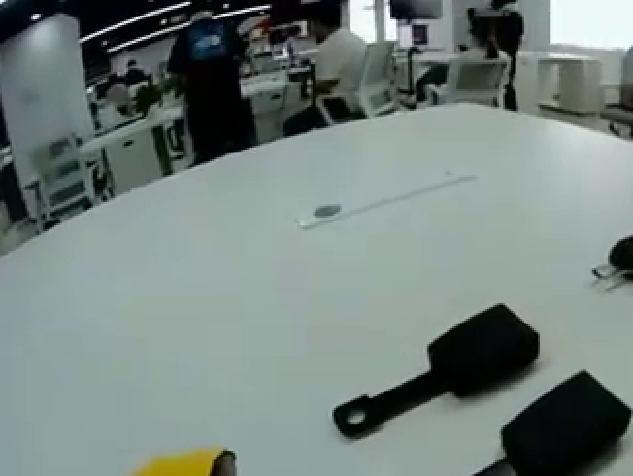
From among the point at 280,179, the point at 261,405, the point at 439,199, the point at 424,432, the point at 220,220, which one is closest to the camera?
the point at 424,432

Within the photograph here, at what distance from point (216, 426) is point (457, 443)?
17.5 cm

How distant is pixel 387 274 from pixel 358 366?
0.13 m

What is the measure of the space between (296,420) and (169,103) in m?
3.35

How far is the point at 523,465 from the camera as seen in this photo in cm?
18.3

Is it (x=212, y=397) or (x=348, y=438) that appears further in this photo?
(x=212, y=397)

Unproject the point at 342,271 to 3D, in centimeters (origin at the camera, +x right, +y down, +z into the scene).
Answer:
(2.8, 3.6, 44.3)

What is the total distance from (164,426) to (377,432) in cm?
17.3

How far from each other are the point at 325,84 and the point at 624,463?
129.70 inches

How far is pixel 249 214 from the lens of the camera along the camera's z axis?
654mm

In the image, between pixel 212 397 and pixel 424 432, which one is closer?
pixel 424 432

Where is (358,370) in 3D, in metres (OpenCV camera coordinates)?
(0.029, 0.101, 0.305)

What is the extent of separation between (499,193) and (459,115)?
658 mm

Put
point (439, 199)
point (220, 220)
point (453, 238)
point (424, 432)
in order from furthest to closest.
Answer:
point (220, 220) > point (439, 199) > point (453, 238) > point (424, 432)

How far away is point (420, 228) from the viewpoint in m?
0.50

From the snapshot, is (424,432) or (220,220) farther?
(220,220)

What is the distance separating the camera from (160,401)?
316 mm

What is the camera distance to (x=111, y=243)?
67.2cm

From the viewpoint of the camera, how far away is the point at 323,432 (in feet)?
0.85

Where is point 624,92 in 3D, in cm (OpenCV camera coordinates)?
(201.8, -108.2, 211.3)

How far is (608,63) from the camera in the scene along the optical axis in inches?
135.99

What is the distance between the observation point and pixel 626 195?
1.576 ft

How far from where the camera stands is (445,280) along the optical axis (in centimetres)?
38.5
